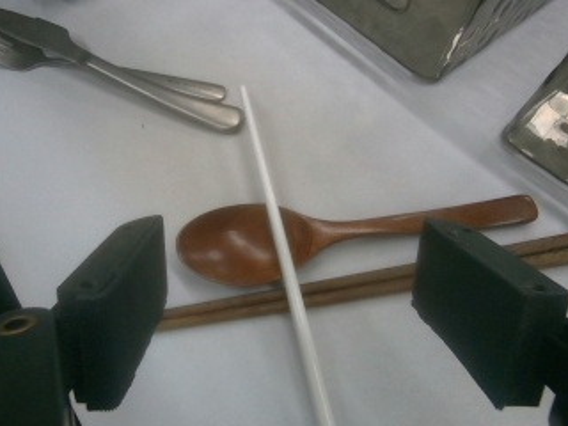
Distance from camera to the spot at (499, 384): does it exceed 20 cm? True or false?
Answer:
False.
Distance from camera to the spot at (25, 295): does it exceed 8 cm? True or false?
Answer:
True.
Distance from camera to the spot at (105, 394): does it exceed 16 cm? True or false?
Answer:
False.
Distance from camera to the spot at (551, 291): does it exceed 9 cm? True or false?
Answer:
False.
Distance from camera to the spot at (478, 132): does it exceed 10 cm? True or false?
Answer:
True.
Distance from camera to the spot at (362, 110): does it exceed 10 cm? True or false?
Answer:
True.
